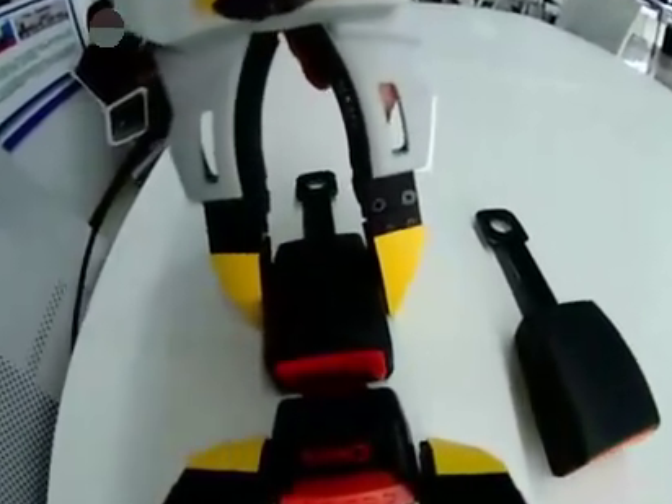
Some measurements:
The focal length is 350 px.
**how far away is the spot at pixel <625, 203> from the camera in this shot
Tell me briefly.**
The camera is 211 millimeters from the spot at pixel <625, 203>.

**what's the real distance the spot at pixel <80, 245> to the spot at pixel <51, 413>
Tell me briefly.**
About 124 millimeters.

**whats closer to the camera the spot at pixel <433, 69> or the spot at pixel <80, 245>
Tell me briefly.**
The nearer one is the spot at pixel <80, 245>.

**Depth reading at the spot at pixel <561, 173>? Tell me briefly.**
That's 237 millimeters.

